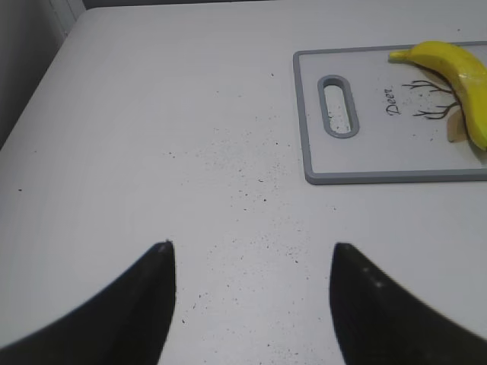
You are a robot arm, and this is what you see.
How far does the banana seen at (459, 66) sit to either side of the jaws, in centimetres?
It comes to 24.5 centimetres to the right.
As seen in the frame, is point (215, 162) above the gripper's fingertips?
Yes.
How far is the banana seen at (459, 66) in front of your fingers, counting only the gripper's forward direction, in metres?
0.355 metres along the approach axis.
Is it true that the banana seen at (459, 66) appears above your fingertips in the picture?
Yes.
